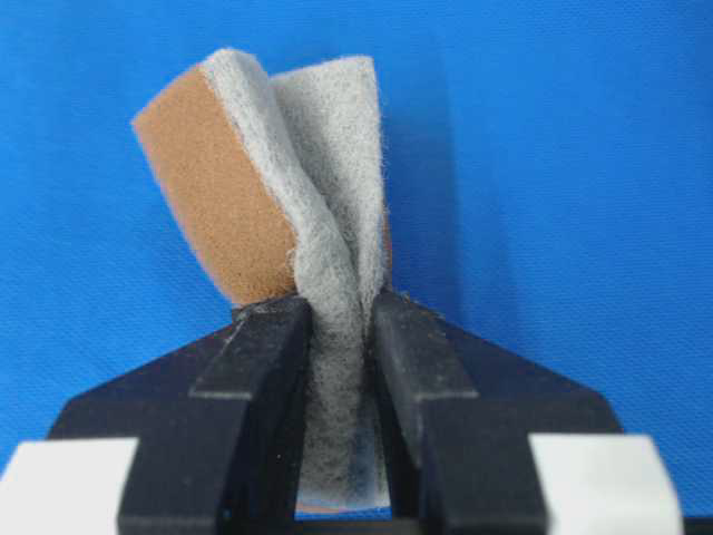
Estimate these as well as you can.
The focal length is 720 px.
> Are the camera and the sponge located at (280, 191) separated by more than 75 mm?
Yes.
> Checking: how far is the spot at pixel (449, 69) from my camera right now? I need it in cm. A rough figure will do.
19 cm.
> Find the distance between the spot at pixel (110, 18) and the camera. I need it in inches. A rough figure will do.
7 in.
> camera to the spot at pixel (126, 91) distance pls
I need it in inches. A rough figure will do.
7 in.
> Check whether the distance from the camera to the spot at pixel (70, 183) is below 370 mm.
Yes.
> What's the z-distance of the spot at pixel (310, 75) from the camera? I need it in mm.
164 mm.
